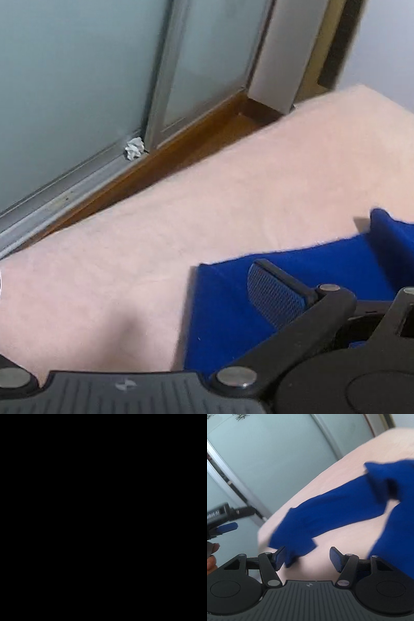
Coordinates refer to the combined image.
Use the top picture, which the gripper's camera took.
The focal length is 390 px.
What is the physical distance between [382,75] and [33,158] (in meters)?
1.349

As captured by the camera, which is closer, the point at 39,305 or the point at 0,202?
the point at 39,305

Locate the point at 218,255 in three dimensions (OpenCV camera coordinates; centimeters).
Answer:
(0.9, 3.5, 28.4)

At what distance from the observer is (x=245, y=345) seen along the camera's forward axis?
22.8 centimetres

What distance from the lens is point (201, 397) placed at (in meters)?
0.059

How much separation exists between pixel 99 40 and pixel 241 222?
0.495 m

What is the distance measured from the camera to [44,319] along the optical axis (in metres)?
0.202

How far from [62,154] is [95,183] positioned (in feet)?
0.429

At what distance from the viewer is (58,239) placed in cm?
25.0

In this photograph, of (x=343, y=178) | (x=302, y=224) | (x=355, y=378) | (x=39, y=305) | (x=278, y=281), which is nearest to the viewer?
(x=355, y=378)

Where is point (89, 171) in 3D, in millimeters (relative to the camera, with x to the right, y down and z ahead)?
(-258, -78, 828)

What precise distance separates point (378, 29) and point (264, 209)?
1.347 metres

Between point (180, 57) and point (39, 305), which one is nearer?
point (39, 305)

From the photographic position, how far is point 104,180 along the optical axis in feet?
2.790

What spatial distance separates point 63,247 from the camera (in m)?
0.246

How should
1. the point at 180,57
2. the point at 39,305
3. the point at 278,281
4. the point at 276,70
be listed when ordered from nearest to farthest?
the point at 278,281
the point at 39,305
the point at 180,57
the point at 276,70

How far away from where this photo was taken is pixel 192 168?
1.174ft

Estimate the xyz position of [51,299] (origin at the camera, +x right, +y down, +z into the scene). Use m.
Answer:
(-0.090, 0.057, 0.214)

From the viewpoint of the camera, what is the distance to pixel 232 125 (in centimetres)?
153.9

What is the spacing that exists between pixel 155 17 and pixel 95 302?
71.1cm

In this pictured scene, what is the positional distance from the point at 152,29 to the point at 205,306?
0.704m

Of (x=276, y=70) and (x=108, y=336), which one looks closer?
(x=108, y=336)

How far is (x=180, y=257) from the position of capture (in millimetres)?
272
